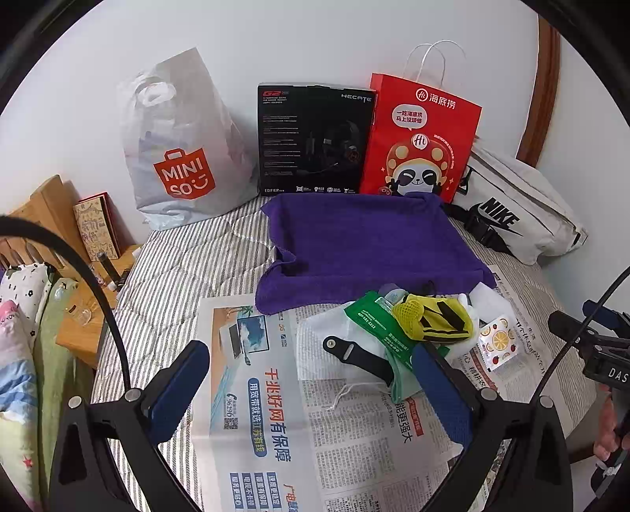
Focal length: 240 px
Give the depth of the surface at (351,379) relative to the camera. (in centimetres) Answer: The camera is 25.0 cm from the surface at (351,379).
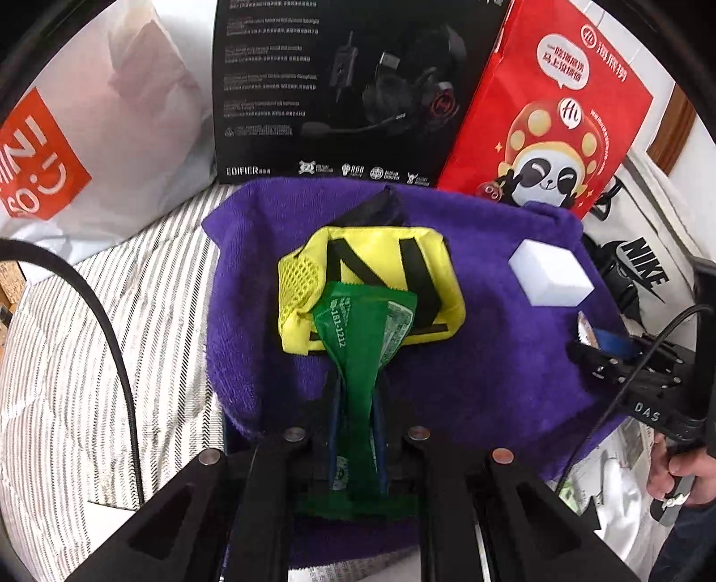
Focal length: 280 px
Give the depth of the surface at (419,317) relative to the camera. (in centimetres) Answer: The camera is 14.3 cm from the surface at (419,317).
